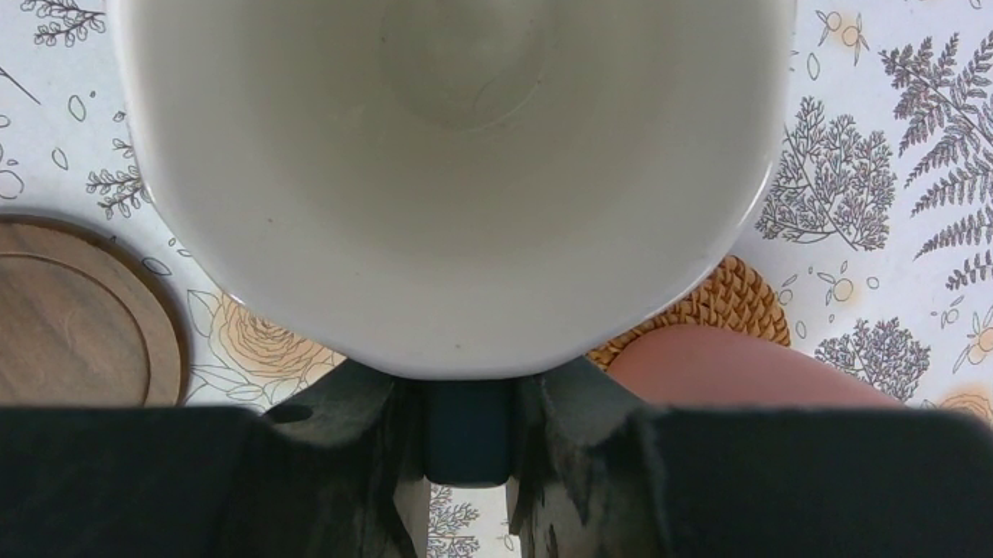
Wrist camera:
> Would lining up on the round dark brown wooden coaster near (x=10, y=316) mean heading right?
Options: No | Yes
No
> Ignoring left-right and up-down, how far ahead of the fingers along the approach axis is the round dark brown wooden coaster?
0.4 inches
